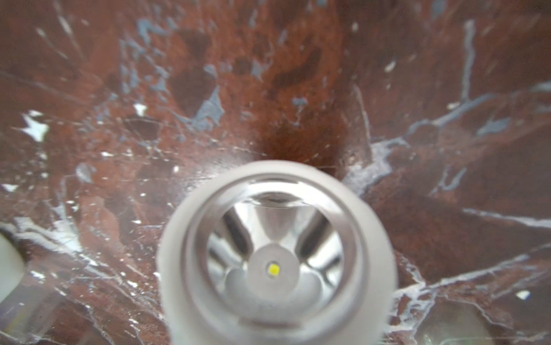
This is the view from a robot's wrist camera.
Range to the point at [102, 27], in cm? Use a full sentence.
Seen from the camera, the point at [102, 27] lies at a depth of 5.9 cm.
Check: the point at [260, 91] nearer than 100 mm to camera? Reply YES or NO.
YES.
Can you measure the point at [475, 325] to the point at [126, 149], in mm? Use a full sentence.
The direct distance between the point at [475, 325] and the point at [126, 149] works out to 214 mm.
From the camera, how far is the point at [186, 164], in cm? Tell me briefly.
The point at [186, 164] is at a depth of 8.2 cm.
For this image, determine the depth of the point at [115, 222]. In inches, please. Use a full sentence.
From the lens, the point at [115, 222] is about 4.2 in away.
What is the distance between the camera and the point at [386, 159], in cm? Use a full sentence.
The distance between the lens and the point at [386, 159] is 7.1 cm.
